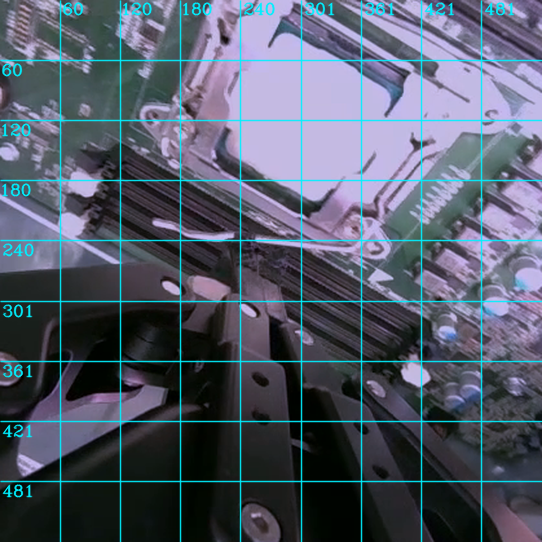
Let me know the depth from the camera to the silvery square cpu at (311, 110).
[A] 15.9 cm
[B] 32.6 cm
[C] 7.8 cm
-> A
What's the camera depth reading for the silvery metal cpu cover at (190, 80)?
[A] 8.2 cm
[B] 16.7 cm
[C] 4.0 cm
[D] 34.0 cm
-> B
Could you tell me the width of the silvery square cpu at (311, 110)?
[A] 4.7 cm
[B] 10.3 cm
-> A
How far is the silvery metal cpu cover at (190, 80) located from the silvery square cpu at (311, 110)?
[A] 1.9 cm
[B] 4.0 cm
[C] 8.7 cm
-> B
